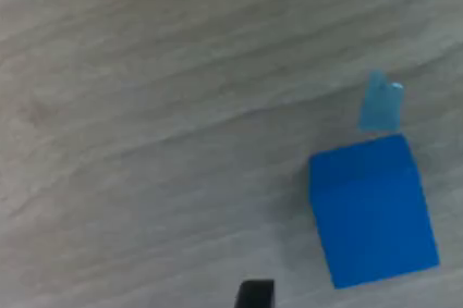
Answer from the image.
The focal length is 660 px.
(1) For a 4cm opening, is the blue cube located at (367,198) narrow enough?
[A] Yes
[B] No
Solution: A
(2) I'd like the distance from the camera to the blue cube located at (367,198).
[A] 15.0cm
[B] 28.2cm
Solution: A
